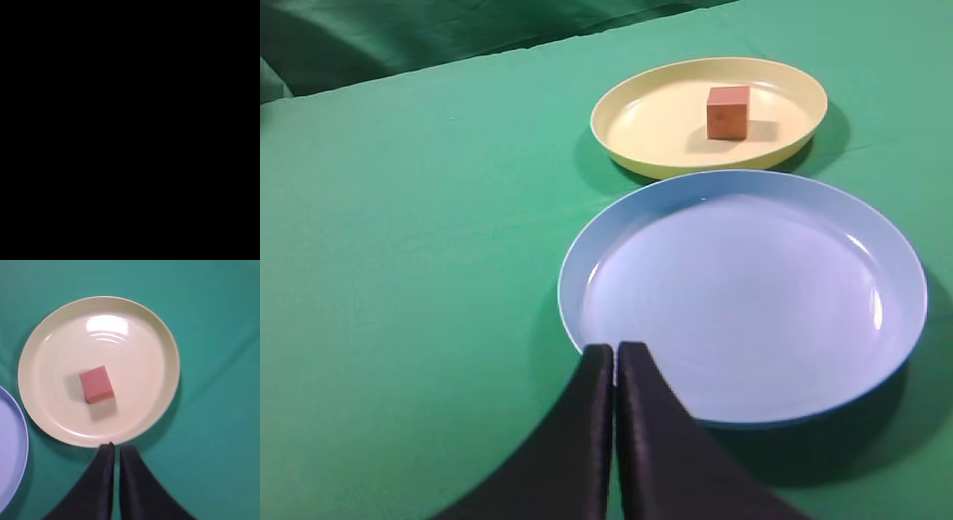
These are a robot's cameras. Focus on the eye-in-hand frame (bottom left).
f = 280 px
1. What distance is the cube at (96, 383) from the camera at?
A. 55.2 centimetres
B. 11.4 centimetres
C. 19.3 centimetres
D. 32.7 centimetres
D
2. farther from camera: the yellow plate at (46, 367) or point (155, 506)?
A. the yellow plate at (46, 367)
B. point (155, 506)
A
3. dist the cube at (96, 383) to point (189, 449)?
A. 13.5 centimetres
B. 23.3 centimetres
A
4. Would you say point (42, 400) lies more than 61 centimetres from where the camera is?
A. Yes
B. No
B
